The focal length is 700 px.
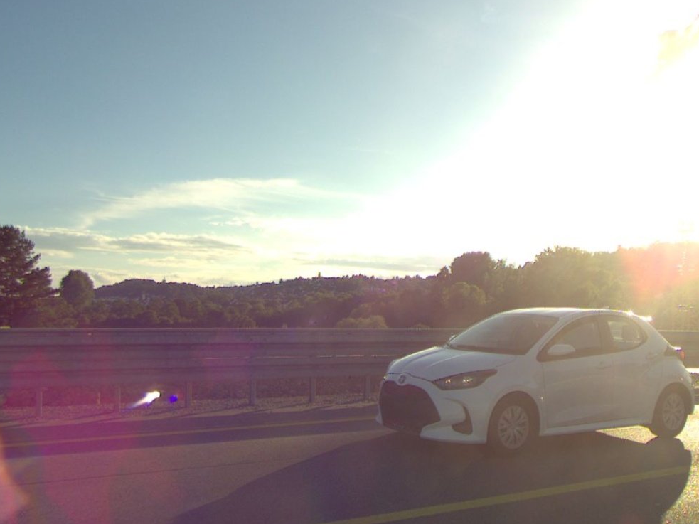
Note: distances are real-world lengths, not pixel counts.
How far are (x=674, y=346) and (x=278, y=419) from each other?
4.90 metres

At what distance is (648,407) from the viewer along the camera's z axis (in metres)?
8.14

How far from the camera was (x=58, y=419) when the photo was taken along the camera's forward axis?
840 cm

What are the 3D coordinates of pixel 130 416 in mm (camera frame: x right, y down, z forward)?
(-2734, 1854, 8632)

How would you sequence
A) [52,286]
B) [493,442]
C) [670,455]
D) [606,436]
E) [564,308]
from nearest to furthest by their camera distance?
[670,455] → [493,442] → [606,436] → [564,308] → [52,286]

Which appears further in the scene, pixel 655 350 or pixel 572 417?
pixel 655 350

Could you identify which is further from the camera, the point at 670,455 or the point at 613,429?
the point at 613,429

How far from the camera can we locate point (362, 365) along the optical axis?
443 inches

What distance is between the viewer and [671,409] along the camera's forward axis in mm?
8326

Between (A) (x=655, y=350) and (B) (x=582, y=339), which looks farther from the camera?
(A) (x=655, y=350)

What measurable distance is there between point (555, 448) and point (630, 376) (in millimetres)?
1415

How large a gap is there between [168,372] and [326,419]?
254cm

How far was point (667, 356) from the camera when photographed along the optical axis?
330 inches

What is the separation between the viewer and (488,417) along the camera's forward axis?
287 inches

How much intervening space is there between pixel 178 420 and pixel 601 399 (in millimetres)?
4934

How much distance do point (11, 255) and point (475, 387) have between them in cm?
7836

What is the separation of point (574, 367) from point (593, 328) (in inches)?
24.8

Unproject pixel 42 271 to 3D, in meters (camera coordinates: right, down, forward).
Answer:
(-34.96, 1.15, 79.39)

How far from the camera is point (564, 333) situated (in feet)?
29.2

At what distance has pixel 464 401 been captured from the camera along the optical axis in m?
7.45

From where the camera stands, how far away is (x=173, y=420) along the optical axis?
8346 millimetres

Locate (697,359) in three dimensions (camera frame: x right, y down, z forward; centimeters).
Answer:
(431, 116, 866)

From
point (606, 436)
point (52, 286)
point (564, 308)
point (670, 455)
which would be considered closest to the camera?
point (670, 455)
